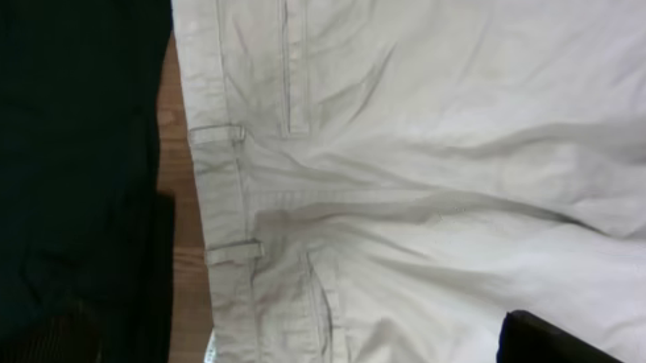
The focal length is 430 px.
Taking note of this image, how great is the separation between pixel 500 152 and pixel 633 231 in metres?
0.14

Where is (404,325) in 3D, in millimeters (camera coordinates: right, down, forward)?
(74, 133, 402)

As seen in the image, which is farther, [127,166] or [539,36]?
[539,36]

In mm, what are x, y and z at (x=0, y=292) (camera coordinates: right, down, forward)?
(-278, 96, 352)

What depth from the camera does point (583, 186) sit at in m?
0.40

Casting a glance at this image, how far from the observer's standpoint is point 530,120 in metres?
0.40

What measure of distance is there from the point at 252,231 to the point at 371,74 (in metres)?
0.18

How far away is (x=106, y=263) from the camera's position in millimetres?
360

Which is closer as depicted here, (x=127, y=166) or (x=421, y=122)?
(x=127, y=166)

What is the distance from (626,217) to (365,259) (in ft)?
0.80

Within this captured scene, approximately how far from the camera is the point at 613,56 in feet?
1.30

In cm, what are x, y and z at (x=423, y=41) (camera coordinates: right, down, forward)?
(9.0, -12.6, 38.8)

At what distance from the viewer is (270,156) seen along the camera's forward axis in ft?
1.27

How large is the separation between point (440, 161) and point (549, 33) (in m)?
0.15

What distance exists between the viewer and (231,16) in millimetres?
377

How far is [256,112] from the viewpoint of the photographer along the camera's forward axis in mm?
384

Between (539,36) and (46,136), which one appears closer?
(46,136)

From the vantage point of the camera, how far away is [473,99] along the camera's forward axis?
393 millimetres

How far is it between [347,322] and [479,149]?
19.9cm

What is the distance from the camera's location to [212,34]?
37.7cm

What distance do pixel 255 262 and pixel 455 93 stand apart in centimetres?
23.8
